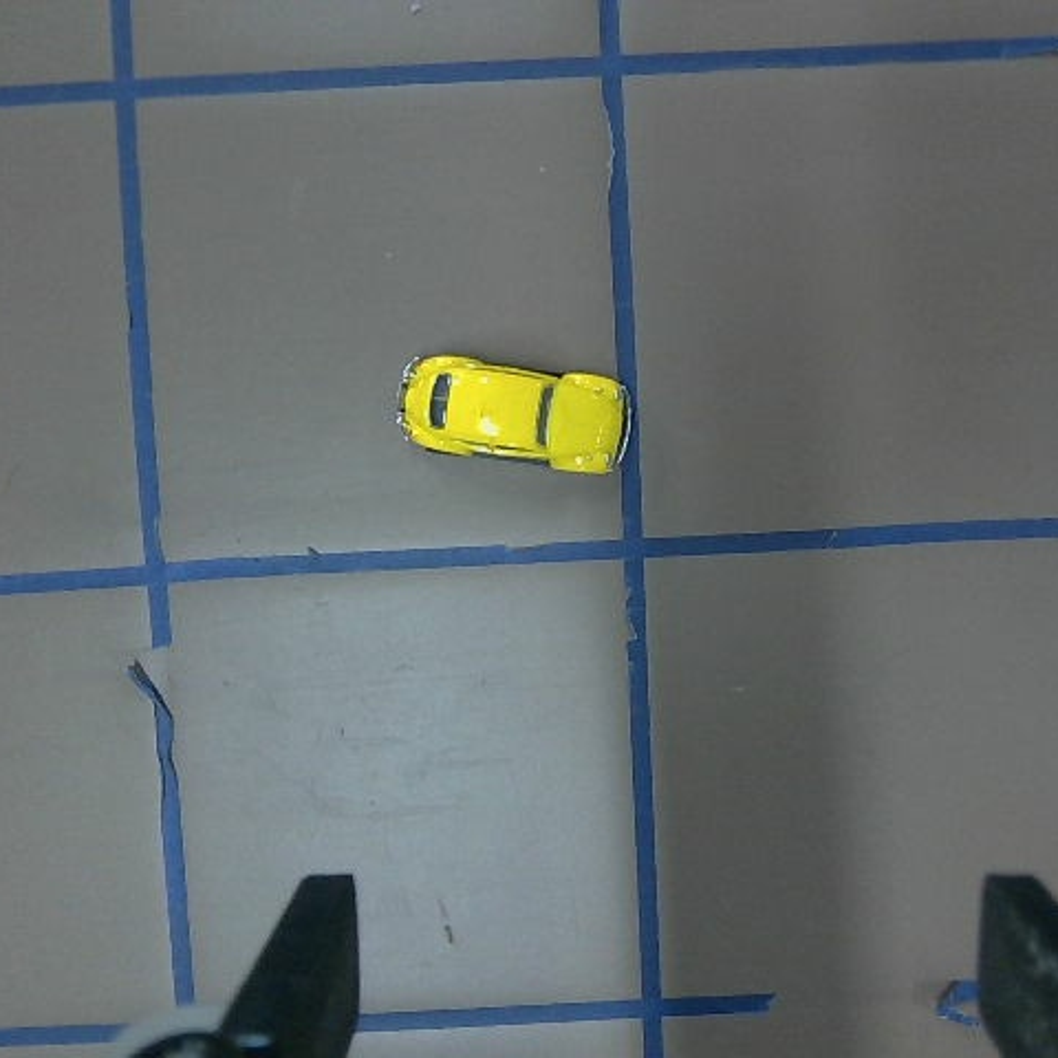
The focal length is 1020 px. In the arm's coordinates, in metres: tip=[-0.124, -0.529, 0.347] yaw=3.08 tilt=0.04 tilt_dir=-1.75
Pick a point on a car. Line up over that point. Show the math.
Car: at (466, 406)
Where the gripper would land: (603, 601)
Error right in the image ≈ -0.064 m
Error up in the image ≈ 0.097 m
Image right, in the arm's axes = (cos(yaw), sin(yaw)) = (cos(3.08), sin(3.08)) = (-0.998, 0.062)
Image up, in the arm's axes = (-sin(yaw), cos(yaw)) = (-0.062, -0.998)
Move = error right × image right + error up × image up = -0.064 × (-0.998, 0.062) + 0.097 × (-0.062, -0.998) = (0.058, -0.101) m
Goal = tip + move = (-0.124, -0.529) + (0.058, -0.101) = (-0.066, -0.630) m
Length of the move = √(0.058² + (-0.101)²) = 0.116 m
Lined up before moving (within 0.02 m)? 0.116 ≥ 0.02, so no
